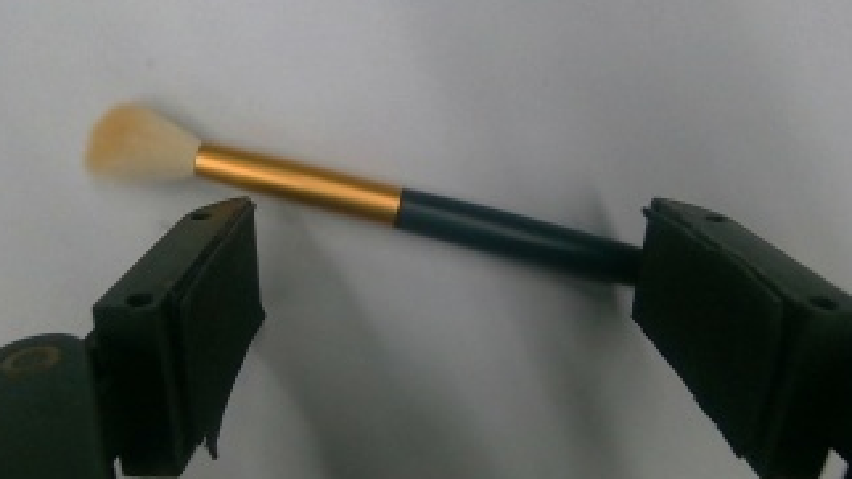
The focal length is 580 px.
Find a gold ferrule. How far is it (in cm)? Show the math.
Location: (363, 197)
Endpoints: (196, 156), (398, 206)
Span in the image = sqrt((398 - 196)**2 + (206 - 156)**2) = 208 px
Real span ~ 3.8 cm
Distance = focal length * real span / span in the image = 580 * 3.8 / 208 = 10.6 cm
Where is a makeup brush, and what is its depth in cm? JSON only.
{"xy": [144, 149], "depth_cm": 10.2}
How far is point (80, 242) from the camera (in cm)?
10.4
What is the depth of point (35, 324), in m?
0.105
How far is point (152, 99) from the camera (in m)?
0.103
